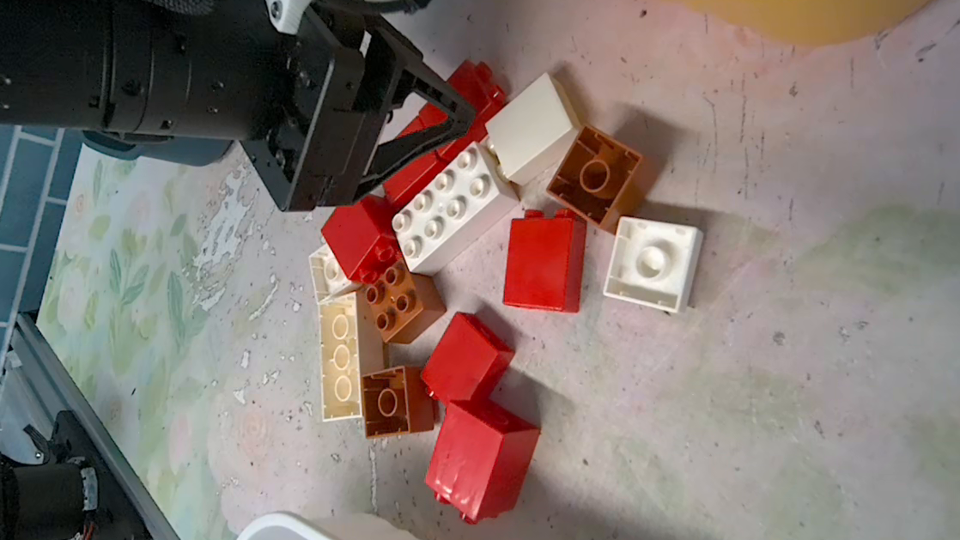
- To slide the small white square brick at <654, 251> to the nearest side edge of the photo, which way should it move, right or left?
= right
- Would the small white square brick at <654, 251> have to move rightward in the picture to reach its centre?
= no
